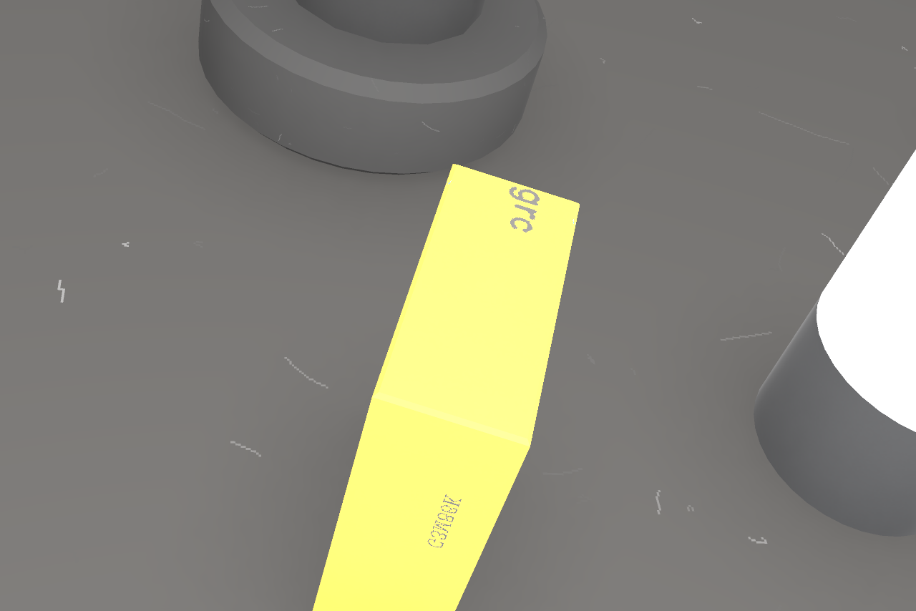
(1) Distance from camera: which is greater, the box at (452, 399) or the point at (565, 158)?
(A) the box at (452, 399)
(B) the point at (565, 158)
Solution: B
(2) How far away from the viewer does the point at (509, 194) sit?
(A) 232 mm
(B) 467 mm
(C) 57 mm
(D) 115 mm
Solution: A
(3) Distance of the point at (368, 493) from the lens?
(A) 353 mm
(B) 208 mm
Solution: B
(4) How far off is the point at (439, 583) from whoever took this picture?
(A) 102 mm
(B) 151 mm
(C) 223 mm
(D) 329 mm
Solution: C
(5) Is the point at (716, 154) at a shallower depth than the point at (456, 305)?
(A) Yes
(B) No
Solution: B
